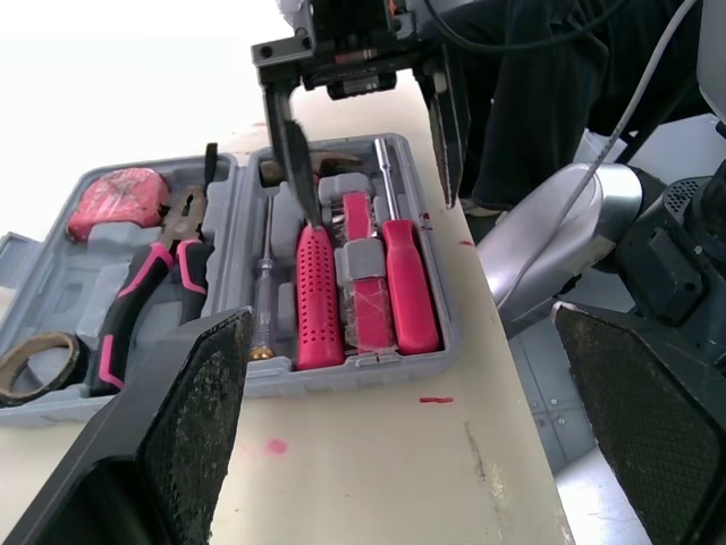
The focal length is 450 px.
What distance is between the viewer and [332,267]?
0.850 ft

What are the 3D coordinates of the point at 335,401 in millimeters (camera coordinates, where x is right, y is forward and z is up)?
(-15, 217, -62)

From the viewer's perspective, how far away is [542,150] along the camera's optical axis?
86.4 centimetres

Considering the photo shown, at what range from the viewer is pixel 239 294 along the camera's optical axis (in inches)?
9.45

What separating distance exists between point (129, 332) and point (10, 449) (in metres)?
0.07

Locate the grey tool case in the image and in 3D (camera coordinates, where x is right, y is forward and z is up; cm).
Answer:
[351, 367], at (-0.7, 21.0, -4.4)

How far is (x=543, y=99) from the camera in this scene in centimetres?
79.1

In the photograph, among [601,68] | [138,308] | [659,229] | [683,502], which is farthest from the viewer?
[601,68]

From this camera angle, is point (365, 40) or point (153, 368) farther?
point (365, 40)

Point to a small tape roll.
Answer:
(35, 369)

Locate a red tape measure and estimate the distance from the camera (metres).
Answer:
(112,203), 0.300 metres

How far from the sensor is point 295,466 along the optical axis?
0.647ft

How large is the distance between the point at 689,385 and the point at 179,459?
0.07m

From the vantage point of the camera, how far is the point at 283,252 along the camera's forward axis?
26.9cm

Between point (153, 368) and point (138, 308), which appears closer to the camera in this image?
point (153, 368)

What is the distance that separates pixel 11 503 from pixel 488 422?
0.701 feet

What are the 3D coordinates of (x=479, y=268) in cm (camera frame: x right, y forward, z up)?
(6.9, 27.2, 0.4)

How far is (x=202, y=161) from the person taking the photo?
0.33 meters

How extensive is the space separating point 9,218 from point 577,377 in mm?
388

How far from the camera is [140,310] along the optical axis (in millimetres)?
246
